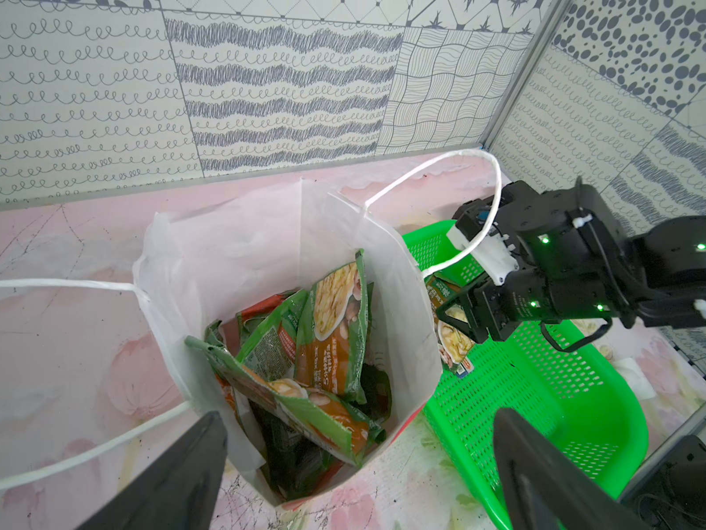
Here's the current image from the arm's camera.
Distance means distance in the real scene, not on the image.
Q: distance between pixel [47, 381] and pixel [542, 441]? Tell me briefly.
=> The distance is about 526 mm.
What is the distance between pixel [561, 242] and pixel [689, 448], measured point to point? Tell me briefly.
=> Straight line: 471 mm.
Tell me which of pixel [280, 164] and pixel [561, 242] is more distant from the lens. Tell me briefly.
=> Pixel [280, 164], I'd say.
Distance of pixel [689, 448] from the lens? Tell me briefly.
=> The depth is 445 mm.
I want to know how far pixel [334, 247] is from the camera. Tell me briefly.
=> 307 mm from the camera.
